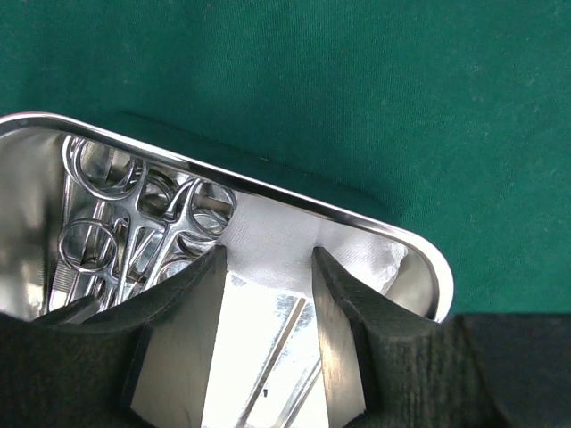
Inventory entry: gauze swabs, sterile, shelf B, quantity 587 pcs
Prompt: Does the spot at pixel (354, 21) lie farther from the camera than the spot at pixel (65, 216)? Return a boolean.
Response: False

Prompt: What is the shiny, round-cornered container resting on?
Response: a green cloth

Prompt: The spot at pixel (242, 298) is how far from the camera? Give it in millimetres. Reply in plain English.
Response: The z-distance from the camera to the spot at pixel (242, 298) is 173mm.

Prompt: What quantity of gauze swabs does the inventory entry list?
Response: 587 pcs

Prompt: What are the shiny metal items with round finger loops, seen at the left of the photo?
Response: scissor-like surgical instruments

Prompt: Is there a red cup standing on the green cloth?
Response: No, there is no red cup on the cloth.

